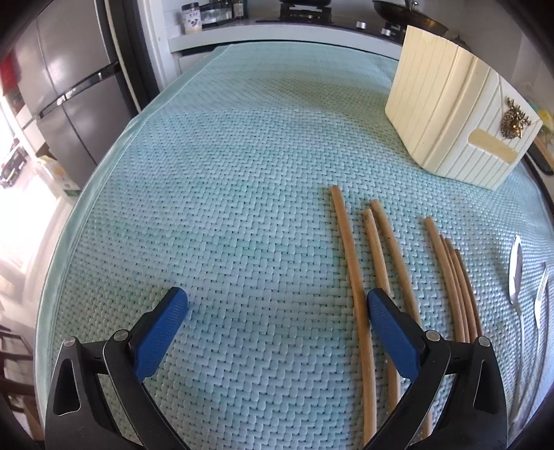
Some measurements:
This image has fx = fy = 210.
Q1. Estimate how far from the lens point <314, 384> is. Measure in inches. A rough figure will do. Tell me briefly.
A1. Point <314, 384> sits 3 in from the camera.

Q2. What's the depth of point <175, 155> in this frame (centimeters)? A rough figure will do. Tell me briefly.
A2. Point <175, 155> appears at a camera distance of 17 cm.

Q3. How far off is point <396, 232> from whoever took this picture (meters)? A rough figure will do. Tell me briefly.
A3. In camera coordinates, point <396, 232> has a depth of 0.13 m.

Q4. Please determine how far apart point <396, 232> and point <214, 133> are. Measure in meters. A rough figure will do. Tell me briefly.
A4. Point <396, 232> and point <214, 133> sit about 0.18 m from each other.

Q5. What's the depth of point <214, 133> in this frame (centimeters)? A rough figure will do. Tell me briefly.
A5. From where the picture was taken, point <214, 133> is about 18 cm away.

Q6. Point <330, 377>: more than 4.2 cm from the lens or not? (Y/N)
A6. Y

